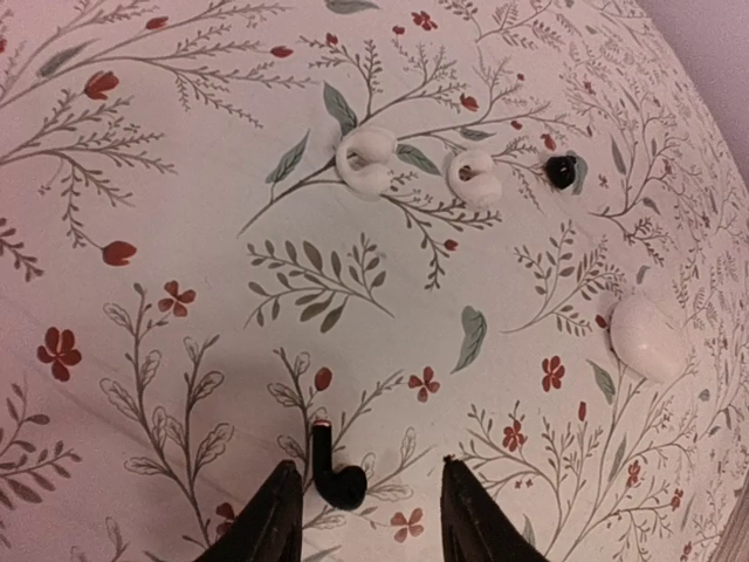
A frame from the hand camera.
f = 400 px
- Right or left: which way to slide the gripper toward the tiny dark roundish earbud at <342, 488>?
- Left.
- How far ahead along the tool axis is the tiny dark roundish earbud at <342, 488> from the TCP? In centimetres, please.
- 1.6 cm.
